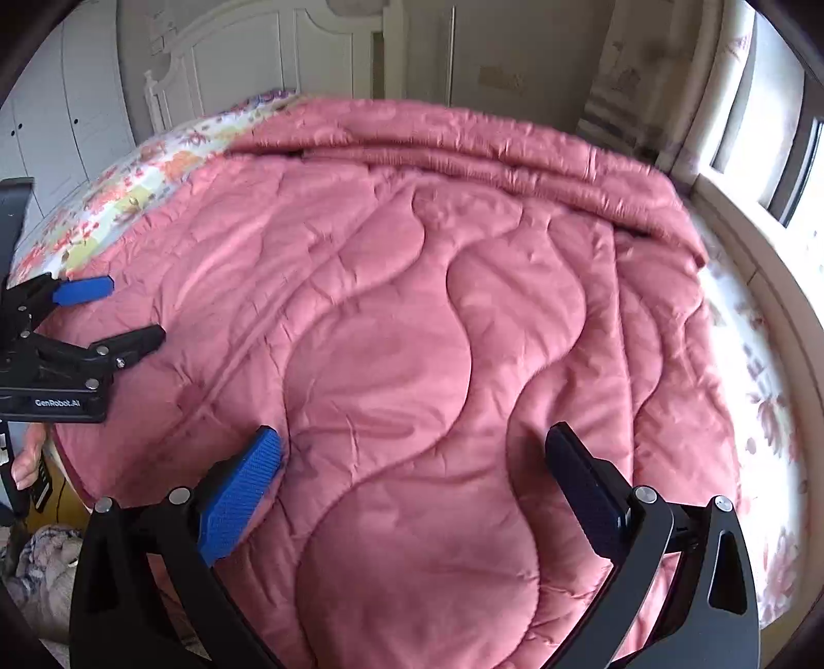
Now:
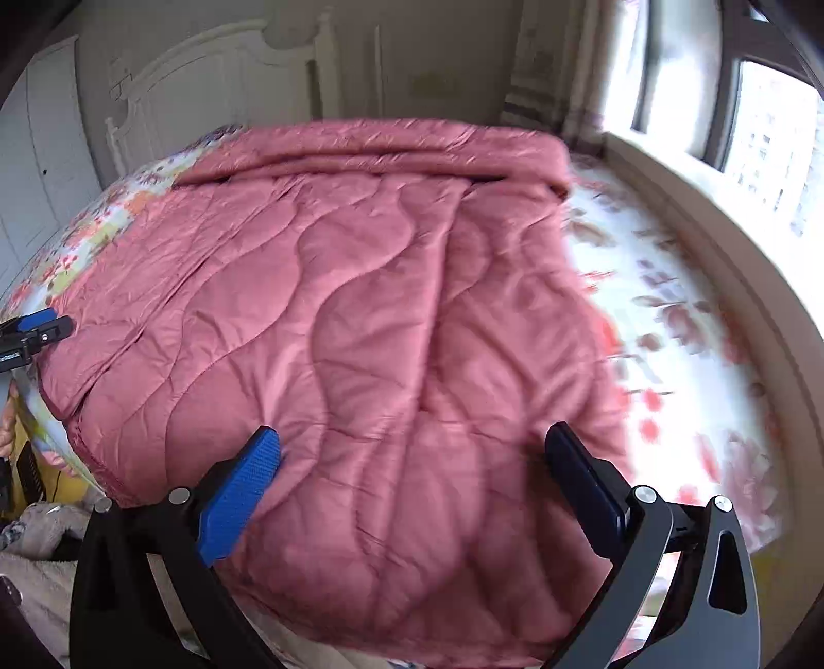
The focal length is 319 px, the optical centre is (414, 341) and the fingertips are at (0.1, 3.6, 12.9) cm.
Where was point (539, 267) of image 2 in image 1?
[704, 377]
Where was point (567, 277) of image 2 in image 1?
[723, 391]
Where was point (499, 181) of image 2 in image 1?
[647, 240]
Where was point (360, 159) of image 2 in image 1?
[489, 168]
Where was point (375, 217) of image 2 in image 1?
[538, 268]
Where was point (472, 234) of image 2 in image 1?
[644, 318]
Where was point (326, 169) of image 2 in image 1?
[445, 170]
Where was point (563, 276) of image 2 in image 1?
[722, 390]
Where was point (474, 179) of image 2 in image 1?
[616, 227]
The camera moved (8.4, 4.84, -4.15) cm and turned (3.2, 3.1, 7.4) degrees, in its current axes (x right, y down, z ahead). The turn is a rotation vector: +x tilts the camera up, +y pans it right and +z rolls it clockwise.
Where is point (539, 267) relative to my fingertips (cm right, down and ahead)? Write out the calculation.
Same point in image 1: (704, 377)
Lens distortion: too large to triangulate
Depth ≈ 16.7 cm
Right of the camera ≈ 7.1 cm
Down from the camera ≈ -4.2 cm
Offset = (right, down, depth) - fingertips = (7.1, -4.2, 16.7) - (0.1, 3.6, 12.9) = (7.0, -7.8, 3.8) cm
Between the fingers? no
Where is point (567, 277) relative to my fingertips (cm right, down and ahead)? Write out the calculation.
Same point in image 1: (723, 391)
Lens distortion: too large to triangulate
Depth ≈ 16.0 cm
Right of the camera ≈ 8.5 cm
Down from the camera ≈ -3.6 cm
Offset = (right, down, depth) - fingertips = (8.5, -3.6, 16.0) - (0.1, 3.6, 12.9) = (8.4, -7.2, 3.1) cm
Between the fingers? no
